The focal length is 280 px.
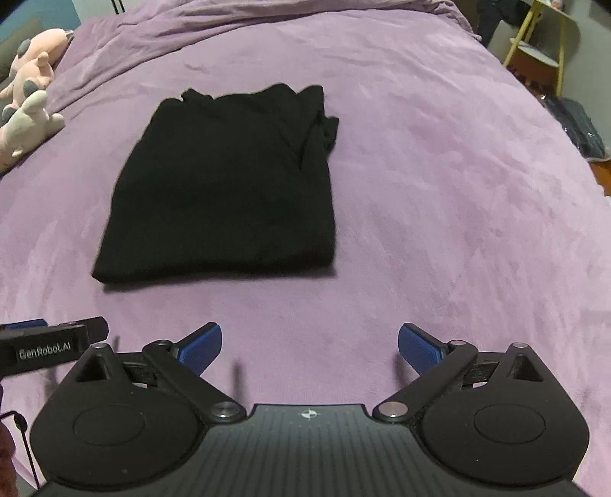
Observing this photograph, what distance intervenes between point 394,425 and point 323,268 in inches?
6.19

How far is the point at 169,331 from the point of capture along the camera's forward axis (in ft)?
0.63

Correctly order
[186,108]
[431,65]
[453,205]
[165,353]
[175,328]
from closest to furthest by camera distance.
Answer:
[165,353], [175,328], [453,205], [186,108], [431,65]

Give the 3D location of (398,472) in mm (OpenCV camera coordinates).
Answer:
(16, 37, 38)

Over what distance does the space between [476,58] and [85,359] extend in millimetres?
677

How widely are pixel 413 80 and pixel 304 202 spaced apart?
29.6 centimetres

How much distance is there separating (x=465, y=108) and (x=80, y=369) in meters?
0.43

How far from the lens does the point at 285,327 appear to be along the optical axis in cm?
18.7

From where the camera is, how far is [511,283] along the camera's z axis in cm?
17.9

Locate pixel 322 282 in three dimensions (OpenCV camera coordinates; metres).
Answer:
(0.010, 0.016, 0.200)

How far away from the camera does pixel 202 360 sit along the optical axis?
0.11 meters

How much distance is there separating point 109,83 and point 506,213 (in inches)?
37.40

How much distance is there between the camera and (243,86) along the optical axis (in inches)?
14.50

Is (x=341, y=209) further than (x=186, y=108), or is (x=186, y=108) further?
(x=186, y=108)

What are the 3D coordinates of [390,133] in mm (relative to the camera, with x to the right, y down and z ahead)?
(88, -136, 276)

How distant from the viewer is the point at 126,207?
233mm

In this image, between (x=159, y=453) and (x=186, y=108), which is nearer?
(x=159, y=453)

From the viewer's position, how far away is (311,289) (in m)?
0.20

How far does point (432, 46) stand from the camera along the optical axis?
40.9 centimetres

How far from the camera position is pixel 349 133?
281 mm

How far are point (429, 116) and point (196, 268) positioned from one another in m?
0.30

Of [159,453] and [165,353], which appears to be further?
[165,353]

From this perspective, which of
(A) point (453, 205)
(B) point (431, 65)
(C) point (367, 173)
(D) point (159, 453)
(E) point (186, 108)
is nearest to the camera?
(D) point (159, 453)
